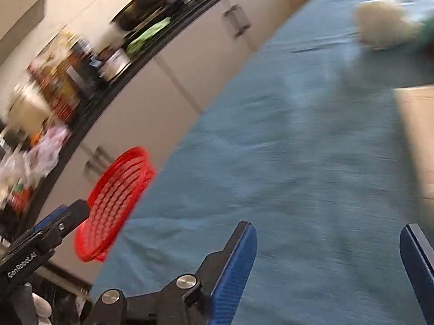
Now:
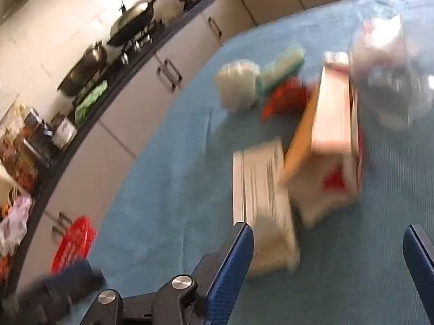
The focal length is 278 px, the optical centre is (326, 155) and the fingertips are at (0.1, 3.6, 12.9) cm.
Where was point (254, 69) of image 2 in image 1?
[405, 10]
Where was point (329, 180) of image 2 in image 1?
out of view
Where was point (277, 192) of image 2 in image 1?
out of view
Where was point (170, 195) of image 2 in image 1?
[292, 128]
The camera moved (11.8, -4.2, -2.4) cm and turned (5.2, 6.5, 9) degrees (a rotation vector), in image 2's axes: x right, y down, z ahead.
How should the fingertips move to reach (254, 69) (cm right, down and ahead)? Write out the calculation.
In image 1: (405, 10)
Lens distortion: too large to triangulate
Estimated depth ≈ 31.7 cm
Right of the camera ≈ -8.7 cm
Down from the camera ≈ -10.3 cm
Offset = (right, down, depth) - fingertips = (-8.7, -10.3, 31.7) - (0.1, 3.6, 12.9) = (-8.8, -13.9, 18.8) cm
Would closing now pinch that exact spot? no
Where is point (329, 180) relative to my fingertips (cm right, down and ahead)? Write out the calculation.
In image 1: out of view, so can't triangulate
Estimated depth ≈ 18.4 cm
Right of the camera = (x - centre x) · depth / focal length = (329 - 326) · 18.4 / 278 = 0.2 cm
Down from the camera = (y - centre y) · depth / focal length = (180 - 155) · 18.4 / 278 = 1.7 cm
Offset = (right, down, depth) - fingertips = (0.2, 1.7, 18.4) - (0.1, 3.6, 12.9) = (0.1, -1.9, 5.5) cm
Would closing now pinch that exact spot? no
